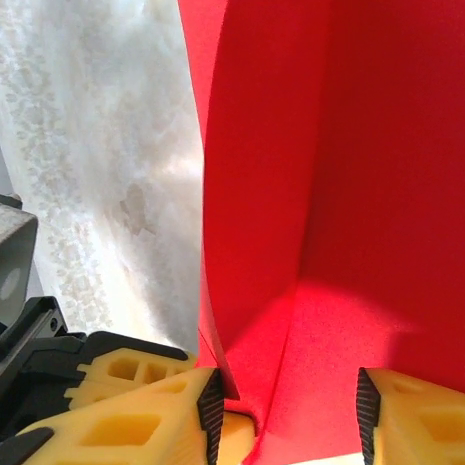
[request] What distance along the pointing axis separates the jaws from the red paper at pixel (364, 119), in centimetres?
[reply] 1.8 cm
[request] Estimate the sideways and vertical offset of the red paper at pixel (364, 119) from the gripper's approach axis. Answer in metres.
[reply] right: 0.016 m, up: 0.059 m
